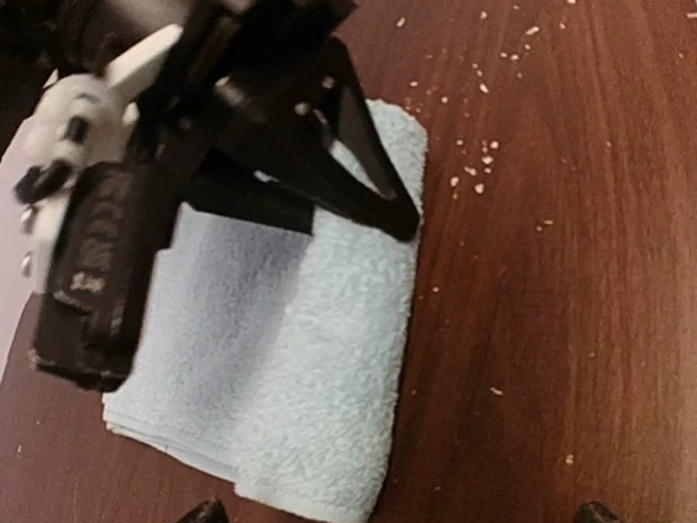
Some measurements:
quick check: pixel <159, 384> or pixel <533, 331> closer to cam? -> pixel <533, 331>
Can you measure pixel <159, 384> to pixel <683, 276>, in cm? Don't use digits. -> twenty-six centimetres
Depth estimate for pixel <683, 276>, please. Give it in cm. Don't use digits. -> twelve centimetres
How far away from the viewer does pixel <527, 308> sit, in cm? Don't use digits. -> fifteen centimetres
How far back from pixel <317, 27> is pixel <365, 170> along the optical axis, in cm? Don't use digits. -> three centimetres
